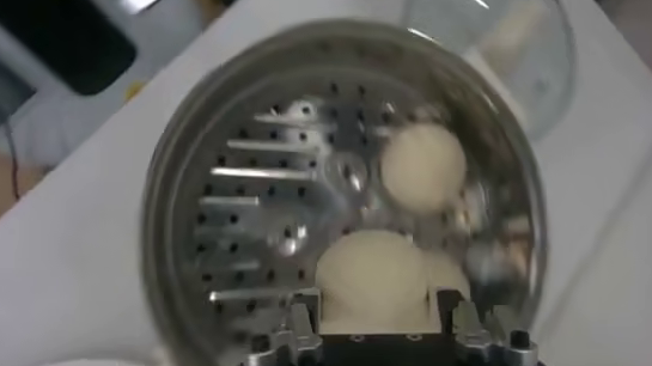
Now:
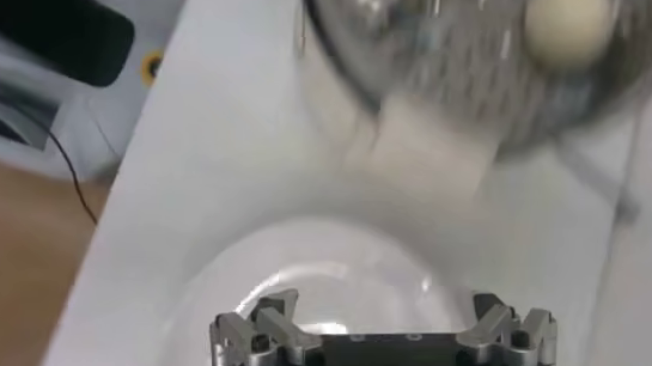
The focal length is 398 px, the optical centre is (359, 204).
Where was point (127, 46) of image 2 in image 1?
[124, 66]
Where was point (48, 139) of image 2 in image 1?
[3, 125]
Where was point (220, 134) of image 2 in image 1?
[92, 239]
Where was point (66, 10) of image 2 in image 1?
[75, 20]
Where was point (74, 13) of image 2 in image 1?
[82, 25]
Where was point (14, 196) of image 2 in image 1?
out of view
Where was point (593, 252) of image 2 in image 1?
out of view
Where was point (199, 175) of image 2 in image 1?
[50, 271]
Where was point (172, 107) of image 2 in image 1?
[57, 197]
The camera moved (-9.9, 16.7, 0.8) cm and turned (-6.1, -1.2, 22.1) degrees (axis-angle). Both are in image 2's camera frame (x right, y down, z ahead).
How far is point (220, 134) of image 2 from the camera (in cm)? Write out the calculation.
In image 1: (92, 239)
Lens distortion: small
With the camera's turn undone = (92, 239) rotated by (6.1, 1.2, -22.1) degrees = (132, 291)
Disparity in y = 291 - 134 = 157 px
Pixels from centre = 291 - 204 = 87 px
Depth = (focal length · move down - pixels from centre · move ahead) / disparity = (398 · 16.7 - 87 · 0.8) / 157 = (6646.6 - 69.6) / 157 = 6577 / 157 = 41.9 cm
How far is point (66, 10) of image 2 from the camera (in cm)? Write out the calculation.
In image 1: (75, 20)
Lens distortion: small
With the camera's turn undone = (75, 20) rotated by (6.1, 1.2, -22.1) degrees = (19, 96)
Disparity in y = 96 - 10 = 86 px
Pixels from centre = 96 - 204 = -108 px
Depth = (focal length · move down - pixels from centre · move ahead) / disparity = (398 · 16.7 - (-108) · 0.8) / 86 = (6646.6 - (-86.4)) / 86 = 6733 / 86 = 78.3 cm
